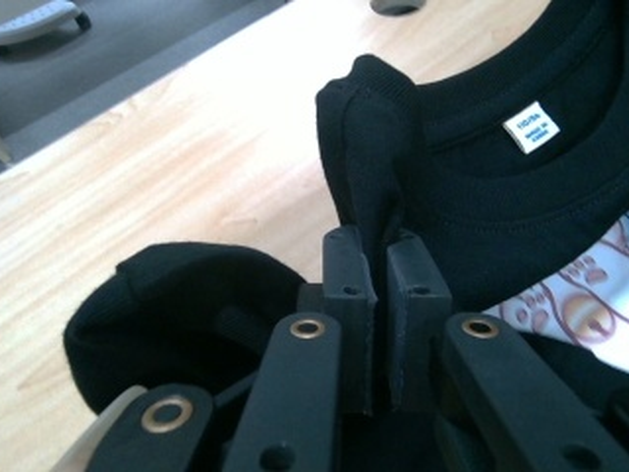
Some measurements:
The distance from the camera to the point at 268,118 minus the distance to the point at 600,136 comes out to 7.1 inches.
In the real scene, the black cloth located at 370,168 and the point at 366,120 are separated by 0.5 inches, point to point.
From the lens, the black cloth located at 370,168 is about 4.2 inches away.
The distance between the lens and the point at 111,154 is 12.8 inches.
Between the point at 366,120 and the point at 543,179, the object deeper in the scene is the point at 543,179.
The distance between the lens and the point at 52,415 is 8.6 inches.
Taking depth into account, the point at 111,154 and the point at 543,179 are 11.8 inches apart.
